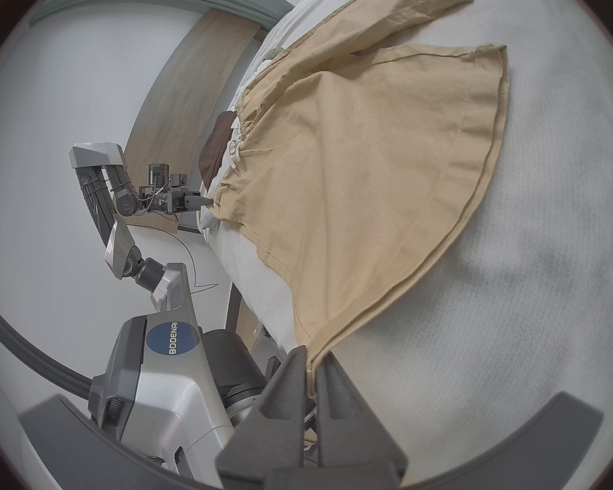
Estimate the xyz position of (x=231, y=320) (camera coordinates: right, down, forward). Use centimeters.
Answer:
(-56.9, 56.6, 126.0)

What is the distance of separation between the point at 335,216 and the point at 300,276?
0.07m

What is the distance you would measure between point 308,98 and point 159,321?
0.38 m

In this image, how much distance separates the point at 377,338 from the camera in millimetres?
106

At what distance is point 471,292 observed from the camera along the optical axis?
0.07 metres

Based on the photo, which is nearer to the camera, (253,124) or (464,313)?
(464,313)

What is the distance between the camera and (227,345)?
29.3cm

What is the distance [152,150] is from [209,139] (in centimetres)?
44.3

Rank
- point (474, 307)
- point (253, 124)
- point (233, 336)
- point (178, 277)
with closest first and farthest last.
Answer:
point (474, 307) → point (253, 124) → point (233, 336) → point (178, 277)

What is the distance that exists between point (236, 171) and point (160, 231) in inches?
35.39

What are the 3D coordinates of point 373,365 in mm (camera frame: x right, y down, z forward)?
(45, 80, 103)

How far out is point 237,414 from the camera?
179 millimetres

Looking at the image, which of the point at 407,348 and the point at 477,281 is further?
the point at 407,348

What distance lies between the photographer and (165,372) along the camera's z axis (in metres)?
0.14

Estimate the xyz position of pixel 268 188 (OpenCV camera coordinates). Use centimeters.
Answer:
(-4.8, -7.1, 22.6)

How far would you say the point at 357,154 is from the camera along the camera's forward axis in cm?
12.4

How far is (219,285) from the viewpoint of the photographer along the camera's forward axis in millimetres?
1171

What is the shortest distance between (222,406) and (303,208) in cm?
21.8

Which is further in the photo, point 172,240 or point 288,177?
point 172,240

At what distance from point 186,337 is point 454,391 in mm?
294

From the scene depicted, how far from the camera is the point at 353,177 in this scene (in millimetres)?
123

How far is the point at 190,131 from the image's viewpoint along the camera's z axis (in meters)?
0.79

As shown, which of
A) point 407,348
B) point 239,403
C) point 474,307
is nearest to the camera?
point 474,307
